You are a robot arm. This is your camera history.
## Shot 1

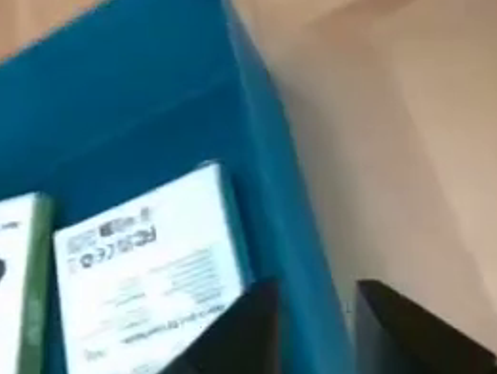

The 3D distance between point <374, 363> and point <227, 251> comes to 0.150 m.
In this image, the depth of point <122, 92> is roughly 0.276 m.
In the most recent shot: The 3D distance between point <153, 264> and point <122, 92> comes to 0.079 m.
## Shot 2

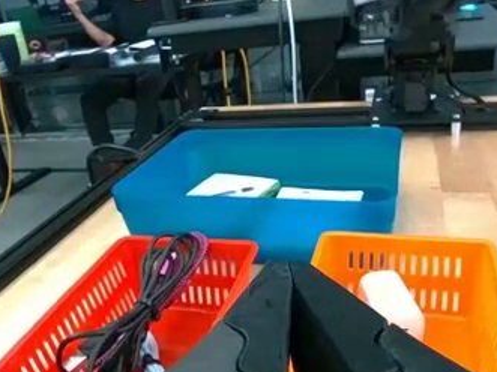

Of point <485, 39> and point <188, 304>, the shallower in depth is point <188, 304>.
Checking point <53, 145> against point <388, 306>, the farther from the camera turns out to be point <53, 145>.
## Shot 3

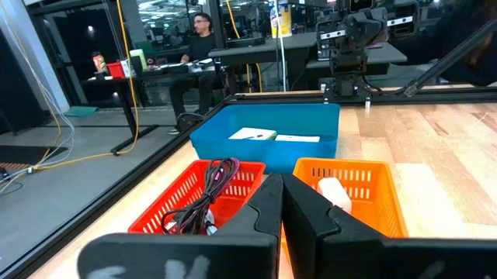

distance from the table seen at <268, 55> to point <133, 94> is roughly 1.753 m
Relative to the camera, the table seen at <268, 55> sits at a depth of 1.031 m.
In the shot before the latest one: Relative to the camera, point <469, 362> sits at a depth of 0.298 m.
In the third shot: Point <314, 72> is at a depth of 1.016 m.
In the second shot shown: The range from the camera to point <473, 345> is 0.308 m.
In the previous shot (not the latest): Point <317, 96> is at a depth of 1.075 m.
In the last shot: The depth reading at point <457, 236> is 0.269 m.
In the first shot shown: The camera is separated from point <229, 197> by 0.252 m.
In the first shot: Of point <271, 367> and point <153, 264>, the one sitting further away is point <153, 264>.
